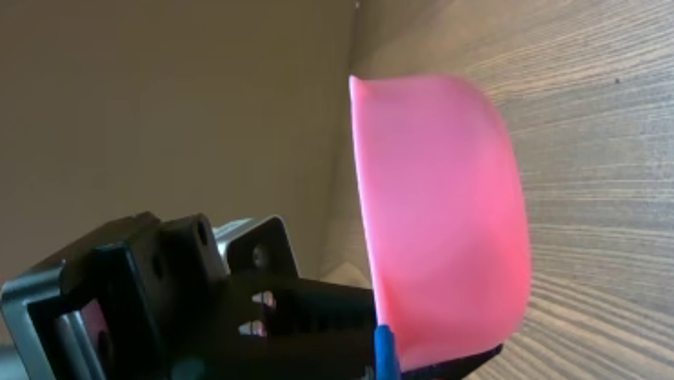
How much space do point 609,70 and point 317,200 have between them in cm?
57.3

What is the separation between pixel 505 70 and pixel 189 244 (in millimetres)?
335

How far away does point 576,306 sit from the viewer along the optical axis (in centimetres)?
32.4

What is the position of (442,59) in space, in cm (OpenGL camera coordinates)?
(10.1, 12.4, -55.4)

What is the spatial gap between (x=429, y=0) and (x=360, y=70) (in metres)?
0.224

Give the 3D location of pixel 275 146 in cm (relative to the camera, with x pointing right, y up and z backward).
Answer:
(-8.4, 6.1, -84.5)

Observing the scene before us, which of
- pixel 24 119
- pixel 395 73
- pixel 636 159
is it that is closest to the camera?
pixel 636 159

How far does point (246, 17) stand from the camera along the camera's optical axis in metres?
0.829

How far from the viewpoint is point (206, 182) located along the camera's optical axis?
2.723 ft

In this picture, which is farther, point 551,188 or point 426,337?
point 551,188

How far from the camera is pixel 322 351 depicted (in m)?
0.136

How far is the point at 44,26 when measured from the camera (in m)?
0.784

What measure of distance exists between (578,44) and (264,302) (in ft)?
0.921

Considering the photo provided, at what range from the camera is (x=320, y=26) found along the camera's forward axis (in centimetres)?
84.7

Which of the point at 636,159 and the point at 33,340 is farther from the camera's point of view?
the point at 636,159

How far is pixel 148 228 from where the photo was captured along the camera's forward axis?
0.525ft

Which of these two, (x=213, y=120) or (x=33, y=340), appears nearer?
(x=33, y=340)

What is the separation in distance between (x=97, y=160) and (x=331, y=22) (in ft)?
1.205

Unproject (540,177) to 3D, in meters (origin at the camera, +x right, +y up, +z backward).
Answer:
(0.133, 0.008, -0.374)

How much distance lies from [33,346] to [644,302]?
0.860 ft

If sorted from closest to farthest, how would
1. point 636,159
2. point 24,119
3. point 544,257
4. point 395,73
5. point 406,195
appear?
point 406,195, point 636,159, point 544,257, point 395,73, point 24,119

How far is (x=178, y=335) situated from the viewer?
145mm

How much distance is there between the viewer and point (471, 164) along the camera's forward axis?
127mm
